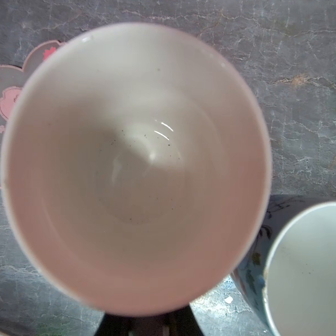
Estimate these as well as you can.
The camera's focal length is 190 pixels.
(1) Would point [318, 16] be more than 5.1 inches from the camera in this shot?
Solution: yep
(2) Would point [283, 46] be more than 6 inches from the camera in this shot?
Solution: yep
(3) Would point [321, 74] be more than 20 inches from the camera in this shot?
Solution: nope
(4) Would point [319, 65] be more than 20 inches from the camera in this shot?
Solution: nope
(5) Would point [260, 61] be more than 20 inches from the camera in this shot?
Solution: nope
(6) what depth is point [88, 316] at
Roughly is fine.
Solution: roughly 0.19 meters
